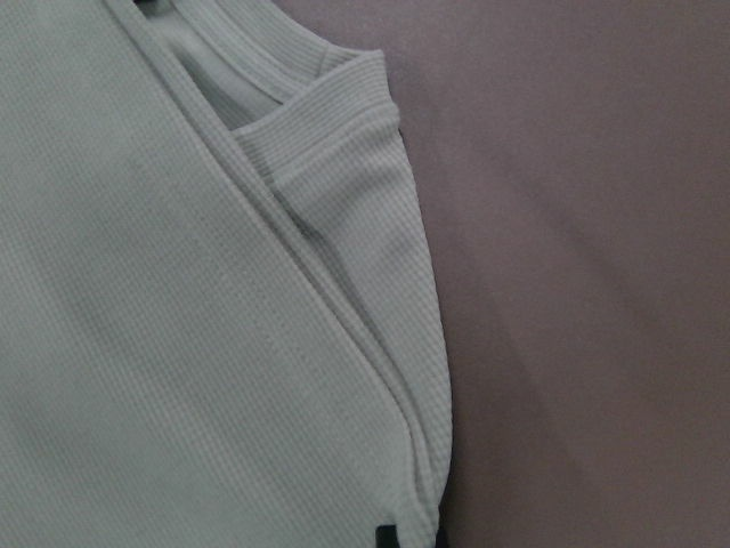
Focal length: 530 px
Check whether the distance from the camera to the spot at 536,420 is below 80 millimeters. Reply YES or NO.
NO
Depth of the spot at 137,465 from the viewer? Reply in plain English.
That's 169 millimeters.
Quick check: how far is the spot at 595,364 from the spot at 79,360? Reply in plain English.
Best guess: 165 millimeters.
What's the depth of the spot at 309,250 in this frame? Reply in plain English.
I'd estimate 171 millimeters.
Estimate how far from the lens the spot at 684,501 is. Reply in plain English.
Somewhere near 154 millimeters.
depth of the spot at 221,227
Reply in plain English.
Approximately 172 millimeters.
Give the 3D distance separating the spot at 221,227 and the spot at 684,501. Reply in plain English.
Straight line: 164 millimeters.
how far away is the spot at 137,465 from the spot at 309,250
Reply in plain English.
Approximately 88 millimeters.
